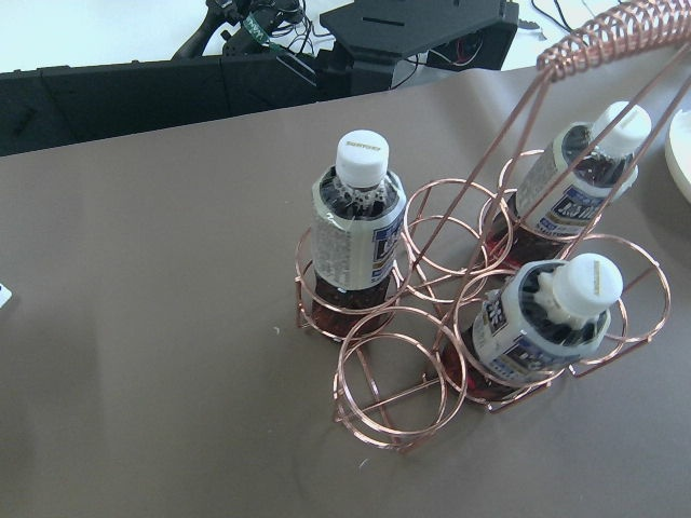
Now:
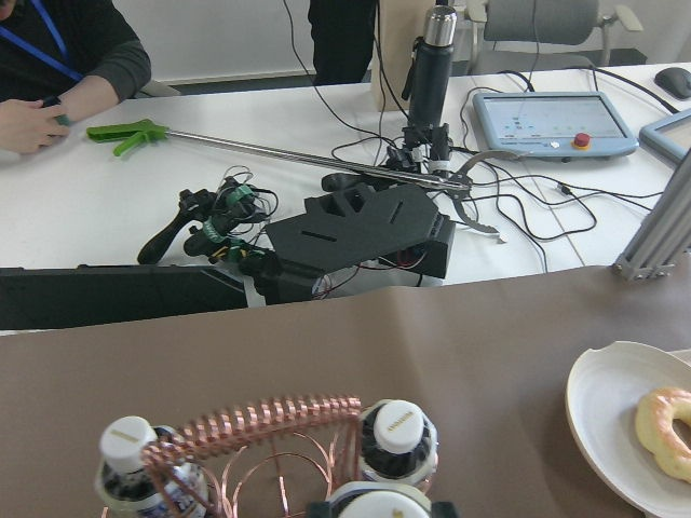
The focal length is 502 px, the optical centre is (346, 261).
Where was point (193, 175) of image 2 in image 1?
out of view
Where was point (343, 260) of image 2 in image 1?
[417, 44]
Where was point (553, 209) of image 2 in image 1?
out of view
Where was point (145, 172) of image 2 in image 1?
out of view
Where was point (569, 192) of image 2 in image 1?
out of view
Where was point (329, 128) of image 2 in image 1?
out of view
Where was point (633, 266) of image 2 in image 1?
out of view
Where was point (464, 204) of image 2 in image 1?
out of view
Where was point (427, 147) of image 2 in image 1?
out of view
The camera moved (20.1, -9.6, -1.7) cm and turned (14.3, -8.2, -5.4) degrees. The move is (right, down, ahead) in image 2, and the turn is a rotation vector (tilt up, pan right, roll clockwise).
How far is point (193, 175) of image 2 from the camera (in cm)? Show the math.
Match in image 1: out of view, so can't triangulate
Depth by eye ≈ 96.6 cm
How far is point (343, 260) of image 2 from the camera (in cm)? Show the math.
Match in image 1: (417, 44)
Lens distortion: small
Corrected for the turn = (417, 44) rotated by (-14.3, 8.2, 5.4) degrees = (499, 187)
Shift in x = 499 − 343 = 156 px
Pixels from centre = 499 − 346 = 153 px
Depth = (focal length × move right − pixels from centre × move ahead) ÷ shift = (502 × 20.1 − 153 × (-1.7)) ÷ 156 = (10090.2 − (-260.1)) ÷ 156 = 10350.3 ÷ 156 = 66.3 cm
